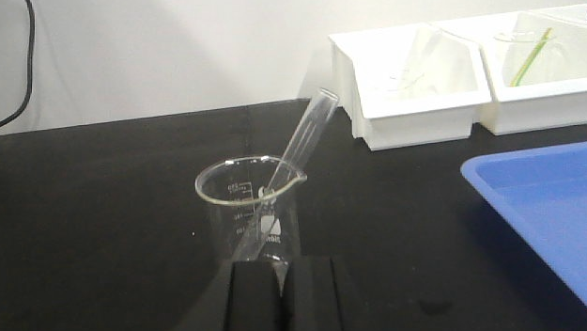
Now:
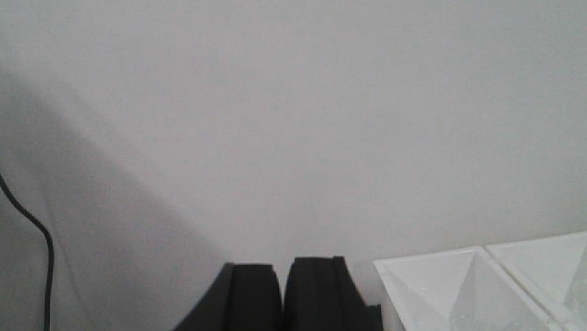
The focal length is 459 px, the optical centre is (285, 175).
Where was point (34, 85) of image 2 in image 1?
out of view
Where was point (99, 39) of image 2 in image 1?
out of view
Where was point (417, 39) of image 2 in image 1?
out of view
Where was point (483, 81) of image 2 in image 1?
out of view
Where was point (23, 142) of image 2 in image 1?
out of view
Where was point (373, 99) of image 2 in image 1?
out of view
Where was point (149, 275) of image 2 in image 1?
[124, 50]
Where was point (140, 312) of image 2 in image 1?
[117, 89]
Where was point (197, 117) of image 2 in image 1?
out of view
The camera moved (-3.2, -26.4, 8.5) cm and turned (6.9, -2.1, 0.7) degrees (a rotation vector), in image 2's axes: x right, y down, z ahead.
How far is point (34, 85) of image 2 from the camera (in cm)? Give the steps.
Same point in image 1: out of view, so can't triangulate
Depth by eye ≈ 60.4 cm
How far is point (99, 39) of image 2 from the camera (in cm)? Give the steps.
Same point in image 1: out of view, so can't triangulate
Depth by eye ≈ 59.2 cm
